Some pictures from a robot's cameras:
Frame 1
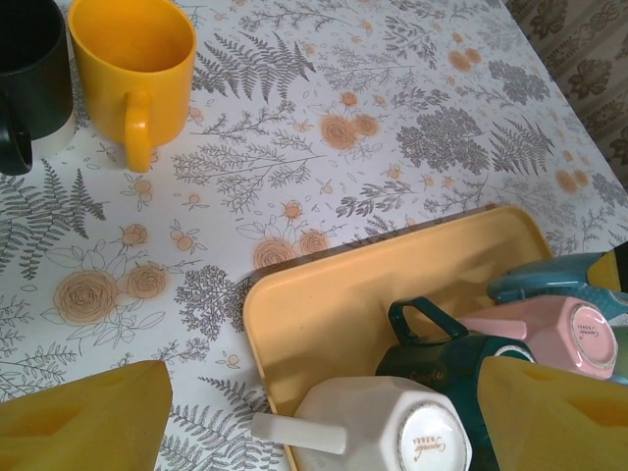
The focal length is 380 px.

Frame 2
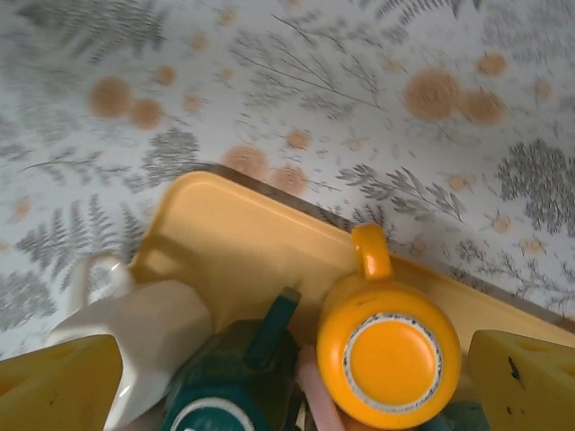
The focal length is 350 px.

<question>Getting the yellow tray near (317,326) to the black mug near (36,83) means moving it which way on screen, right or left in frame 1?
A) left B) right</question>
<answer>A) left</answer>
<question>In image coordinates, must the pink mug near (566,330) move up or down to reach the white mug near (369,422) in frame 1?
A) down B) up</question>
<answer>A) down</answer>
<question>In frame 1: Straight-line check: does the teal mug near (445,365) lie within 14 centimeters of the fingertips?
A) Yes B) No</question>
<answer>B) No</answer>
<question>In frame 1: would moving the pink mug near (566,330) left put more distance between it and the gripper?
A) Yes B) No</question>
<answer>B) No</answer>
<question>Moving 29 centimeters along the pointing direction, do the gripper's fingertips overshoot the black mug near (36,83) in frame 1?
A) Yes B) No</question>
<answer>A) Yes</answer>
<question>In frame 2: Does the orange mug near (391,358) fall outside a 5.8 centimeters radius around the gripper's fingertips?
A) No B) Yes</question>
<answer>B) Yes</answer>
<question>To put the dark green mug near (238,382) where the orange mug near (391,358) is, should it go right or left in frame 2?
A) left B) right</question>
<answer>B) right</answer>
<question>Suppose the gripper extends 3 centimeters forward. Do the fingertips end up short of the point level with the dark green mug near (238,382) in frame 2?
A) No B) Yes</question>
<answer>B) Yes</answer>
